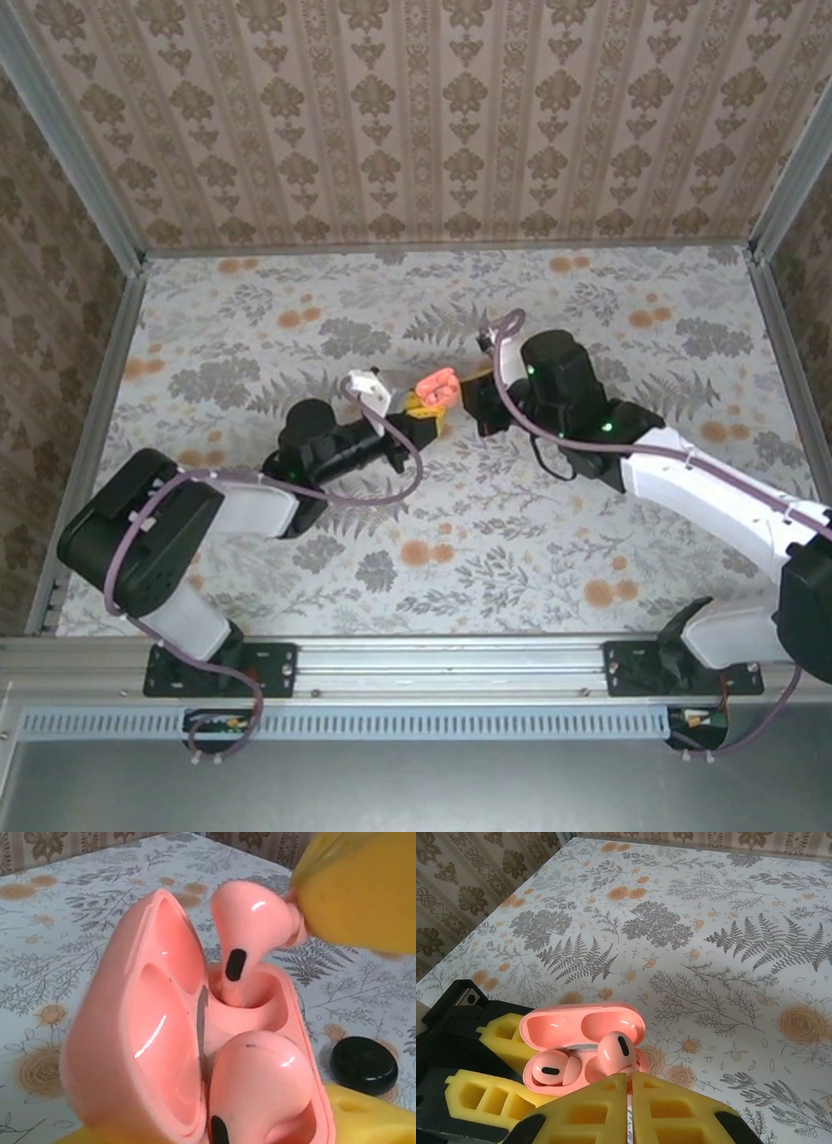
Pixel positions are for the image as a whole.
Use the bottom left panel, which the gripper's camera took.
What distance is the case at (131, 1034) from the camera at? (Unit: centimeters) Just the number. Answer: 6.0
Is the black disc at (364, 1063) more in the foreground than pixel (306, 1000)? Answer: yes
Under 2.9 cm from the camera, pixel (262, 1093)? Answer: no
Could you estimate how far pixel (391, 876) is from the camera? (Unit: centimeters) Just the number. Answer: 8.0
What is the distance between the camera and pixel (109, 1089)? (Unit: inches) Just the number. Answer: 2.3
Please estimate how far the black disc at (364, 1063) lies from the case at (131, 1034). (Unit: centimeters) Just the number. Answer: 29.6
